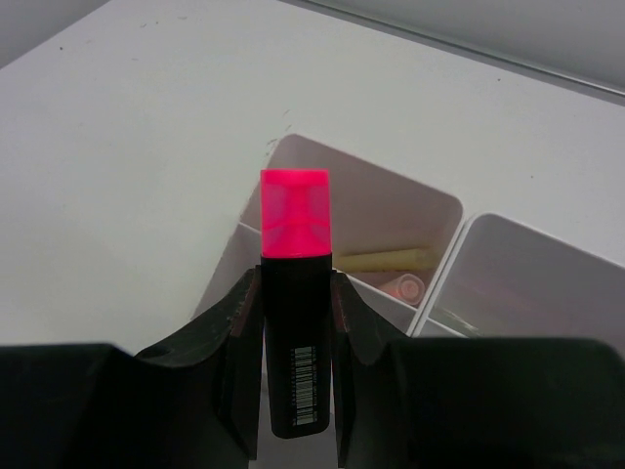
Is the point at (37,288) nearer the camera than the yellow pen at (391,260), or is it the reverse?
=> the yellow pen at (391,260)
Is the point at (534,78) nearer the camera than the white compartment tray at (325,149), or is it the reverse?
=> the white compartment tray at (325,149)
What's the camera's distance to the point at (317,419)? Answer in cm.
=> 15 cm
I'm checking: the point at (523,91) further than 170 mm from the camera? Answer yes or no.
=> yes
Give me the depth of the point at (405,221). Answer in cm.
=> 19 cm
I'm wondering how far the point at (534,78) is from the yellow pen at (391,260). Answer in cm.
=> 35 cm
